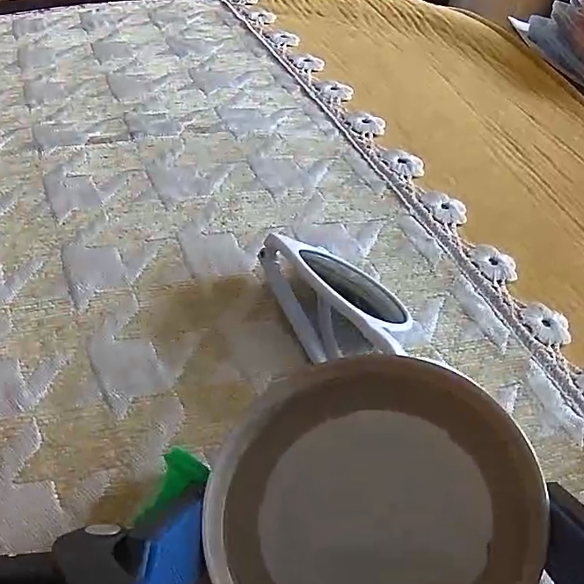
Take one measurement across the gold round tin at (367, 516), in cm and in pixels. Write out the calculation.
True span ≈ 7.1 cm
Edges: (203, 516), (549, 516)
Span in pixels = 549 - 203 = 346 px
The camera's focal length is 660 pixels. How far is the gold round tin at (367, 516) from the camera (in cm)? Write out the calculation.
Distance = focal length × true span / span in pixels = 660 × 7.1 / 346 = 13.5 cm
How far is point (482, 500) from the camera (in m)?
0.140
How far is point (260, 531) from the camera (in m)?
0.137
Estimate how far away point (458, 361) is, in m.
0.225
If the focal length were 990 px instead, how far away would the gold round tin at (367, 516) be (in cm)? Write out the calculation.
Distance = focal length × true span / span in pixels = 990 × 7.1 / 346 = 20.3 cm
